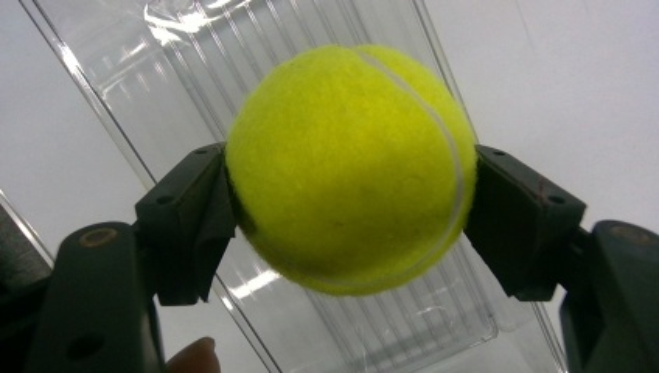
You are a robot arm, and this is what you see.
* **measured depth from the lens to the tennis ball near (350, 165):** 8 cm
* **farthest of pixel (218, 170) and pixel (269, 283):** Pixel (269, 283)
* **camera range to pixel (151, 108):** 17 cm
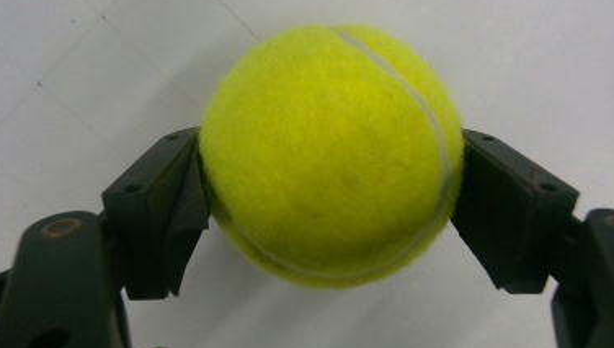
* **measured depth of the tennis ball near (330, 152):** 8 cm
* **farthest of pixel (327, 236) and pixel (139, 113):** Pixel (139, 113)
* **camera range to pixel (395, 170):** 8 cm
